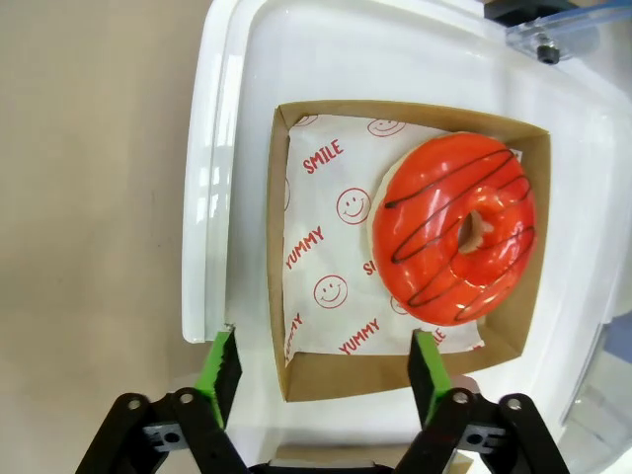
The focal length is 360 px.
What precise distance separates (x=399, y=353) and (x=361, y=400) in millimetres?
38

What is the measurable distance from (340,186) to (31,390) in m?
0.231

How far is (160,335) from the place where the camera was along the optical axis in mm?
172

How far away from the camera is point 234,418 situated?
18.6 cm

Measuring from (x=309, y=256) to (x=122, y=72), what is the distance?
0.129m

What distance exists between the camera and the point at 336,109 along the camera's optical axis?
0.142 m

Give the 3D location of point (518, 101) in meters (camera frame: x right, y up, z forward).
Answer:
(0.120, 0.085, 0.176)

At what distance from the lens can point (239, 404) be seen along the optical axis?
0.183m

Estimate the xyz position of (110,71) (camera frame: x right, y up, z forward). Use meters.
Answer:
(-0.099, 0.083, 0.137)

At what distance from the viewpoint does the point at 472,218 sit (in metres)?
0.168

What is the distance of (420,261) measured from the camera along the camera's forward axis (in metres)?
0.145

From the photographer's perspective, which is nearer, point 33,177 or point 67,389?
point 33,177

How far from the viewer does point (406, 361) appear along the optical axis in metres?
0.181

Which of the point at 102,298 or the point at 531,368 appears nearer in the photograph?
the point at 102,298

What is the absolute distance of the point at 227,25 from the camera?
0.121 metres

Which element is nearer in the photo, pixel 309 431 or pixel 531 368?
pixel 309 431

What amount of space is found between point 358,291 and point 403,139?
0.259 ft

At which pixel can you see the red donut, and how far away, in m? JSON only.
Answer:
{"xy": [456, 230], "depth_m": 0.148}
